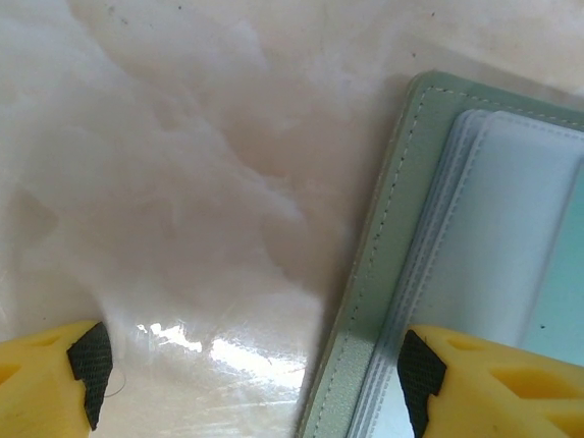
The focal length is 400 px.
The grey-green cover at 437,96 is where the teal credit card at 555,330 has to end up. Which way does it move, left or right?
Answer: Left.
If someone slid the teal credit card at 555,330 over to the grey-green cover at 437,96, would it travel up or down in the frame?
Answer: Up.
